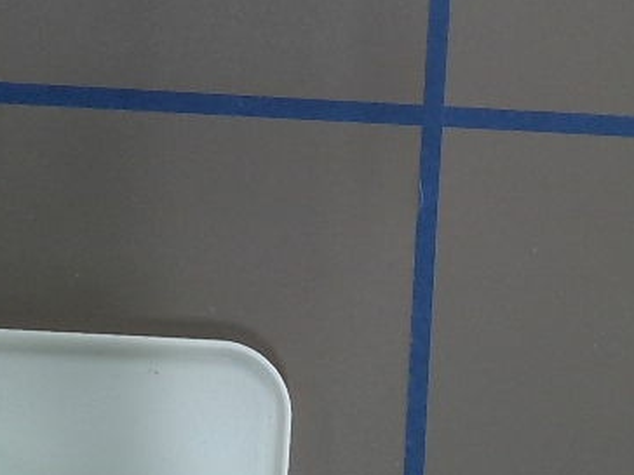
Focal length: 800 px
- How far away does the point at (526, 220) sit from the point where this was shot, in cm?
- ~39.8cm
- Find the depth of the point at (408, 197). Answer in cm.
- ~39.2cm
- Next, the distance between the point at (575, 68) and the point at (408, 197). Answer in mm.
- ~102mm
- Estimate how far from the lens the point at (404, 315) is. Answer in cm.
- ~38.9cm
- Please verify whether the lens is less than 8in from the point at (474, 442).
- no
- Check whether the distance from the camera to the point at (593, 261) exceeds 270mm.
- yes
